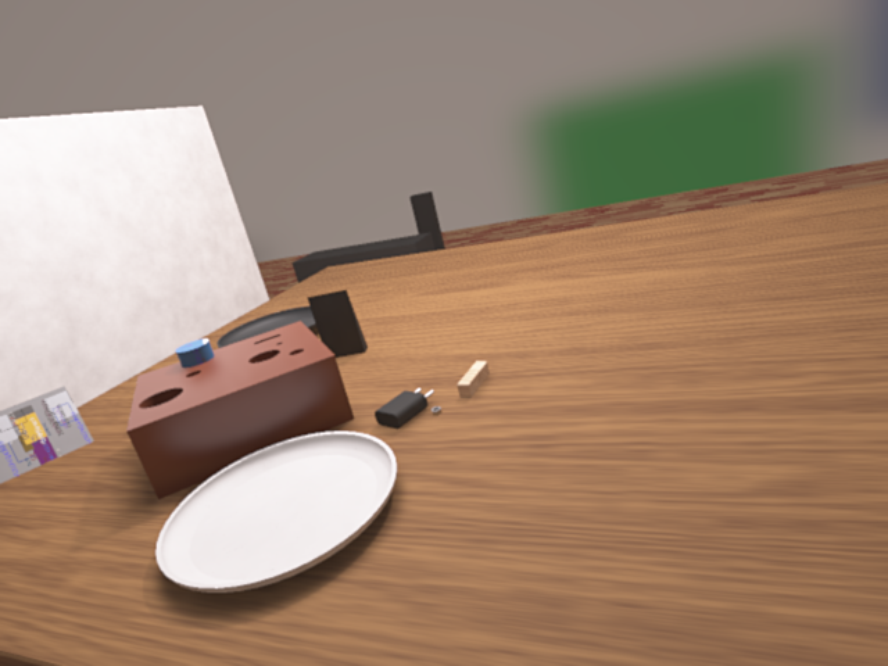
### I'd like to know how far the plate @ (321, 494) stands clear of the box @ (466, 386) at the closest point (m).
Approx. 0.116 m.

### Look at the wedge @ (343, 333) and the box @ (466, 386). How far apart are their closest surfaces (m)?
Approx. 0.222 m.

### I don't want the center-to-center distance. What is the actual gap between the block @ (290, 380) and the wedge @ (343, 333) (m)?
Approx. 0.046 m.

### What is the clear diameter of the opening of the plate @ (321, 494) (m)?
Approx. 0.193 m.

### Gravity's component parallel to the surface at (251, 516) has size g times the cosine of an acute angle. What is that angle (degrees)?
Approx. 90°.

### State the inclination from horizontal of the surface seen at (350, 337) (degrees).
Approx. 90°.

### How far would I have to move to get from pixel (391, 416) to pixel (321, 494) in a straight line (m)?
Approx. 0.114 m.

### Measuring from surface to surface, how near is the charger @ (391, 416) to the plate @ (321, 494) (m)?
Approx. 0.039 m.

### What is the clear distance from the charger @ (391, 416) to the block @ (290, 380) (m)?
Approx. 0.038 m.

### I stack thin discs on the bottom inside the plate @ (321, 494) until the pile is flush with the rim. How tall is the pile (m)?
Approx. 0.013 m.

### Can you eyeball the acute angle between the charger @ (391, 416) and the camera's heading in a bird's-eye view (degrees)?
Approx. 43°.

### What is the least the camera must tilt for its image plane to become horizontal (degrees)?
Approx. 71°.

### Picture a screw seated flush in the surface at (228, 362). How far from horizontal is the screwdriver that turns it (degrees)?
Approx. 90°.

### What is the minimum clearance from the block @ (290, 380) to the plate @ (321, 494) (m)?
Approx. 0.022 m.

